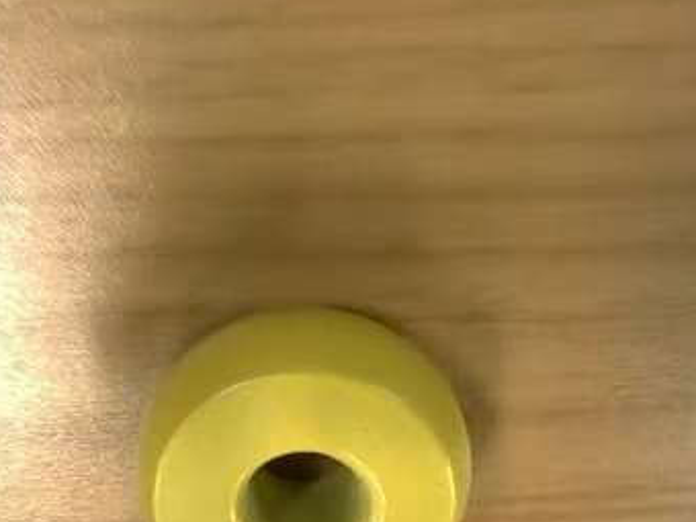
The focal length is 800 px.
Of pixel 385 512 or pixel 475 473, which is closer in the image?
pixel 385 512

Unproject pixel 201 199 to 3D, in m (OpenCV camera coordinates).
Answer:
(-0.021, -0.009, 0.115)

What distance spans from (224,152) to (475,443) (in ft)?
0.203

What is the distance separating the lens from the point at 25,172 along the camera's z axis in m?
0.112

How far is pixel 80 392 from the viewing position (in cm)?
12.4

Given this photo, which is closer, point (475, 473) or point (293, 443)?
point (293, 443)

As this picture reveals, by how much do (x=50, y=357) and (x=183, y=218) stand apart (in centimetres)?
3.2

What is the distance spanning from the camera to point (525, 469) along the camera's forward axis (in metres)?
0.132

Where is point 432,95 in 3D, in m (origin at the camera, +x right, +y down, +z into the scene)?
(0.012, -0.023, 0.112)

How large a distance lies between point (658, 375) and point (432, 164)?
51mm

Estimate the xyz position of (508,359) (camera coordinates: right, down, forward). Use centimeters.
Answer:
(2.5, 1.6, 12.6)

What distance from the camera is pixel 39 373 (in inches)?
4.82

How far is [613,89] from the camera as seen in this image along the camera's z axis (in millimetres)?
113

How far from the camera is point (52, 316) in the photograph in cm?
12.0

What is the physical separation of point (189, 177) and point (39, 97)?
0.076 ft

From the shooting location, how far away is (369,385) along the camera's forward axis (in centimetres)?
10.4

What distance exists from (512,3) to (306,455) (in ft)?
0.232

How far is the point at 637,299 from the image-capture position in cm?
12.3

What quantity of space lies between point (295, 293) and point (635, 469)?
0.065 meters

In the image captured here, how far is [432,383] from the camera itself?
111 mm
